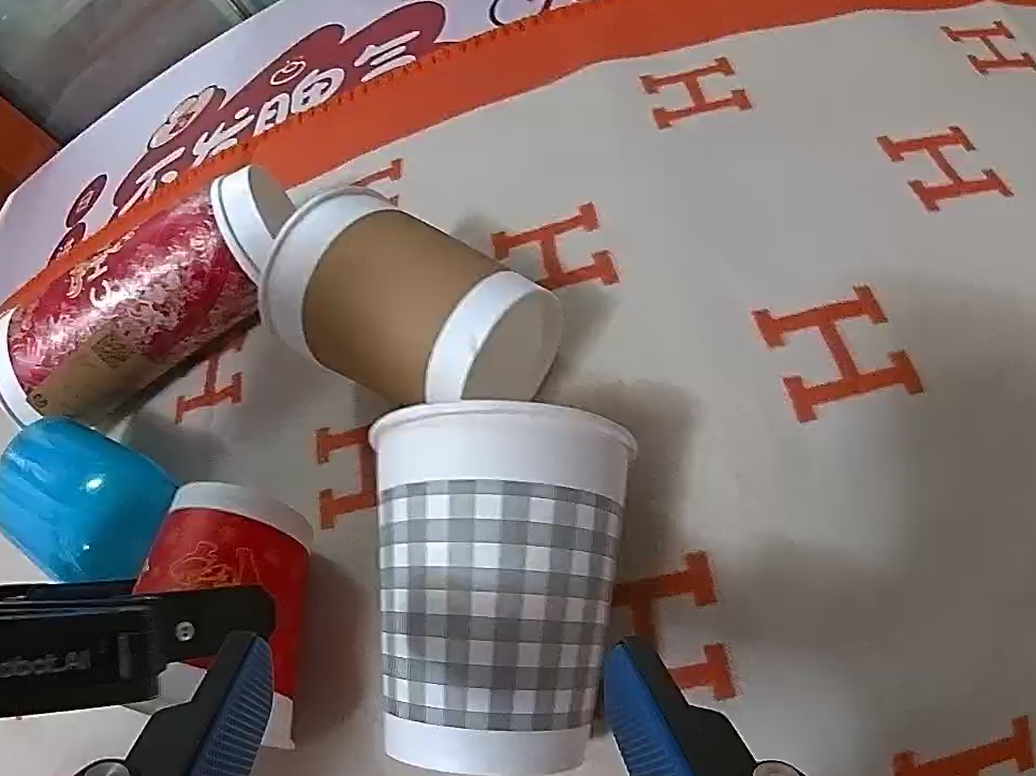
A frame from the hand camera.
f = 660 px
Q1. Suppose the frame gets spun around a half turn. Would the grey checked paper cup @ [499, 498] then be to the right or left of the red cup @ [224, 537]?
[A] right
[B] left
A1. [B] left

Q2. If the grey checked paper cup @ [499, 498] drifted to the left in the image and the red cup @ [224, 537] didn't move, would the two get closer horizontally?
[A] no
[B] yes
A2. [B] yes

